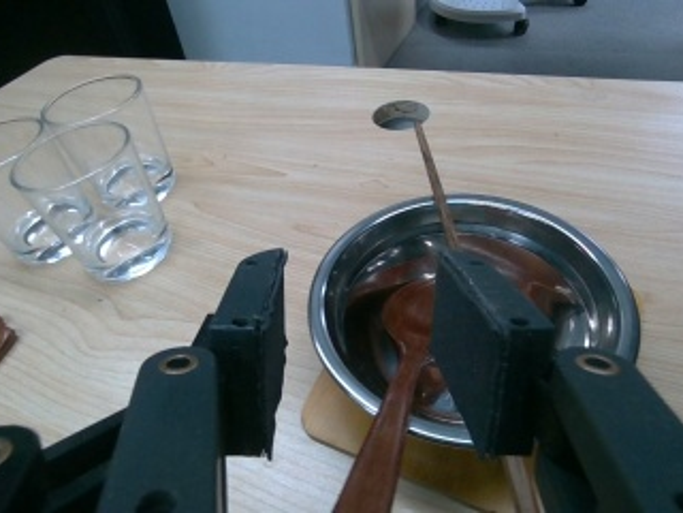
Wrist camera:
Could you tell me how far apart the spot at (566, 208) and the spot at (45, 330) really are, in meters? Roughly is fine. ~0.35 meters
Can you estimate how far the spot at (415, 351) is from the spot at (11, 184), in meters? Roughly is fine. ~0.24 meters
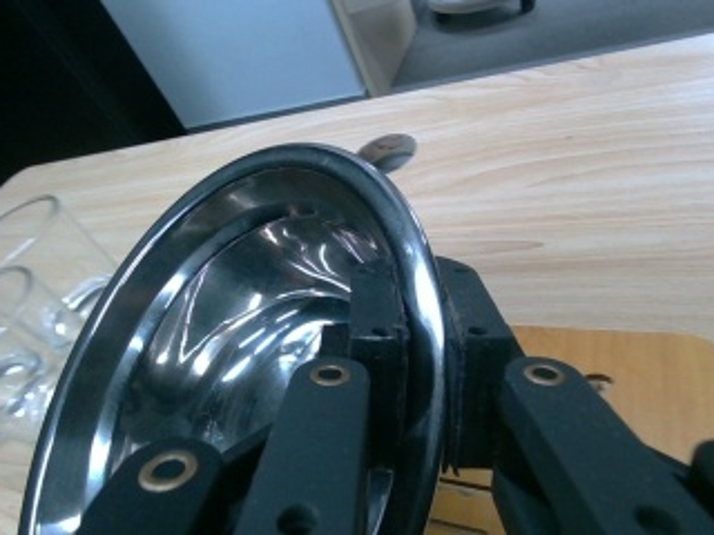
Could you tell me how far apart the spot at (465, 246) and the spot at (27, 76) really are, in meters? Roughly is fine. ~1.59 meters
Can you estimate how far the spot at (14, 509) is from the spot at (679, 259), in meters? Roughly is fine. ~0.35 meters
